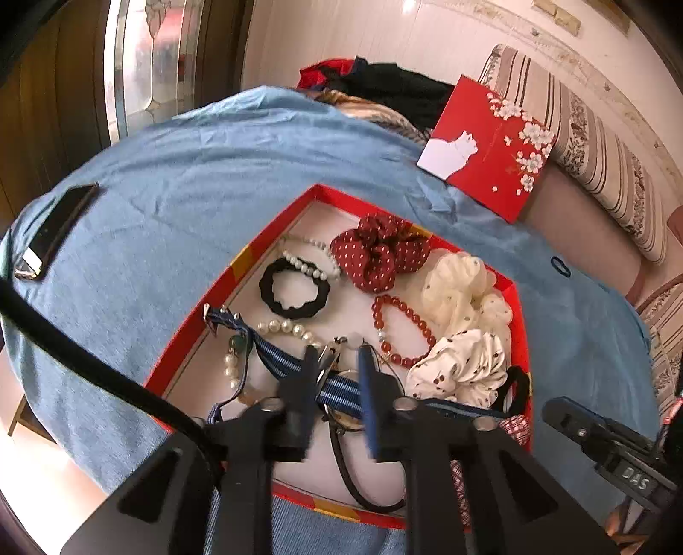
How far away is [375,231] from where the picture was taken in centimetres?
22.9

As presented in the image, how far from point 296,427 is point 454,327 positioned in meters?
0.159

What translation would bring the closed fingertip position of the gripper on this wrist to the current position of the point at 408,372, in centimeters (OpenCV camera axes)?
(4.9, 2.7, 4.5)

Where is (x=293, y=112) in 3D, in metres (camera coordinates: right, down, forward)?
(-0.101, -0.375, 0.471)

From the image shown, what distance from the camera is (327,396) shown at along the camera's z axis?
14.4 cm

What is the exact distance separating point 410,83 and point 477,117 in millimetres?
297

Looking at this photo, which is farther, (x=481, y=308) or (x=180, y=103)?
(x=180, y=103)

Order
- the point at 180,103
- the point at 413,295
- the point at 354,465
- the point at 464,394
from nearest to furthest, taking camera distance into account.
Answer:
the point at 354,465 → the point at 464,394 → the point at 413,295 → the point at 180,103

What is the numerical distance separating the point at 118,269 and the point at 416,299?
27.2 cm

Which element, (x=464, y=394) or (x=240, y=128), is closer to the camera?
(x=464, y=394)

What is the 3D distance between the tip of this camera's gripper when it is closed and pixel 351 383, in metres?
0.031

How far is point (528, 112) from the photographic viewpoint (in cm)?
35.6

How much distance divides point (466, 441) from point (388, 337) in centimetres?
13.7

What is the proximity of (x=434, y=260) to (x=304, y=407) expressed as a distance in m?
0.220

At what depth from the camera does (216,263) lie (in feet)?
0.682

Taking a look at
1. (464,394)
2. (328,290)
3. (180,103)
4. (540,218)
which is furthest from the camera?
(180,103)

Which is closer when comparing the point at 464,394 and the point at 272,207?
the point at 464,394

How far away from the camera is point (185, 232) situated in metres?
0.220

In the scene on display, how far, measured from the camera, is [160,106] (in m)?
0.569

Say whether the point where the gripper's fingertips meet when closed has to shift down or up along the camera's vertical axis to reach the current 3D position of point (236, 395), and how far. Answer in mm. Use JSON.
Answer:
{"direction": "down", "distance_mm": 30}

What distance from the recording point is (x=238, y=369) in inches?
5.95

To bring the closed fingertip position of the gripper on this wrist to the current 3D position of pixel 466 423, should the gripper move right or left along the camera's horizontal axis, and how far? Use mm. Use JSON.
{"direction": "right", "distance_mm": 41}

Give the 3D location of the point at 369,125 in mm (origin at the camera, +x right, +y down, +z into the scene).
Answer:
(64, -349, 492)

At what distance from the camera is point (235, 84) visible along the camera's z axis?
2.538 ft

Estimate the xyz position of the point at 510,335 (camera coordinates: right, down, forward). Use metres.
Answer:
(0.158, 0.046, 0.203)

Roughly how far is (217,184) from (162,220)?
3.46 inches

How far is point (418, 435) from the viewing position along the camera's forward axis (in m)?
0.065
